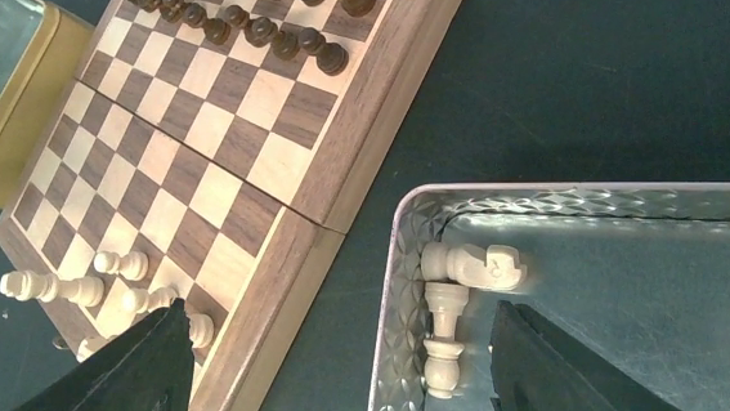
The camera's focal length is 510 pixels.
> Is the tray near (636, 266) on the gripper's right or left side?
right
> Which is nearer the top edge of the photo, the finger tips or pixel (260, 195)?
pixel (260, 195)
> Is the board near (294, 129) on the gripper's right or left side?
left
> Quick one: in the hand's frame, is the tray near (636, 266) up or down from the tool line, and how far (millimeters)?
down: 40 millimeters
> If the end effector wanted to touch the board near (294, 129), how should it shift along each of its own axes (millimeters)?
left: 22 millimeters, down: 27 millimeters, forward: 163 millimeters
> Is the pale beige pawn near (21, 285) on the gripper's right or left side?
left
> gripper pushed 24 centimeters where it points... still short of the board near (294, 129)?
no
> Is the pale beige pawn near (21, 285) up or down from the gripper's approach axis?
down
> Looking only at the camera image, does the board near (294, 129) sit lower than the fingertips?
no
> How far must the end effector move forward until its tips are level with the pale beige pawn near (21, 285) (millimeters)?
136 millimeters
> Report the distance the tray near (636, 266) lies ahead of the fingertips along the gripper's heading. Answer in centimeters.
7.2 centimeters
